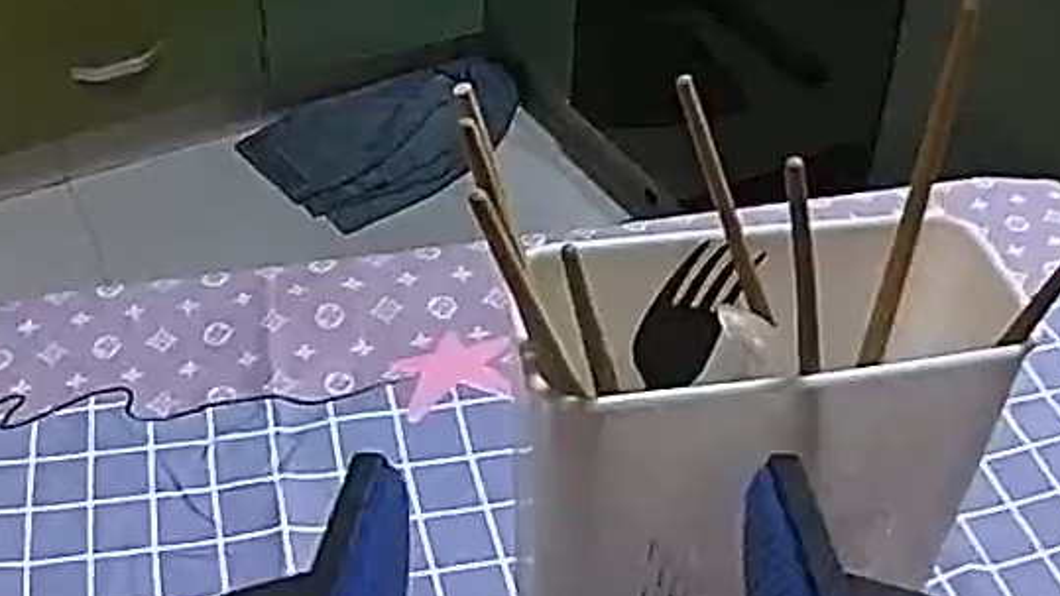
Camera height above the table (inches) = 14.6
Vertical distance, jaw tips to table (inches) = 10.5
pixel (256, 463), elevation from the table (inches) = 0.0
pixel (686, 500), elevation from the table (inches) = 4.6
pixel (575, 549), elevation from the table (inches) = 3.9
